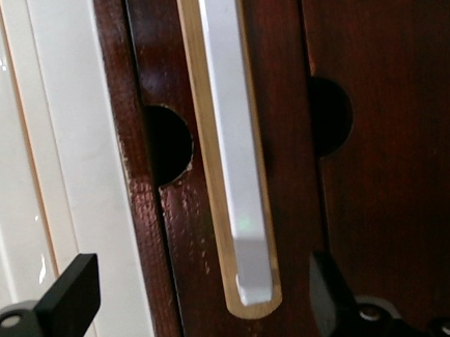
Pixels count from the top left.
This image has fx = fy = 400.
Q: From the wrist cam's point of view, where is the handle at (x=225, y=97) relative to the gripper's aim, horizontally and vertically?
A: Right 1.0 cm / up 5.9 cm
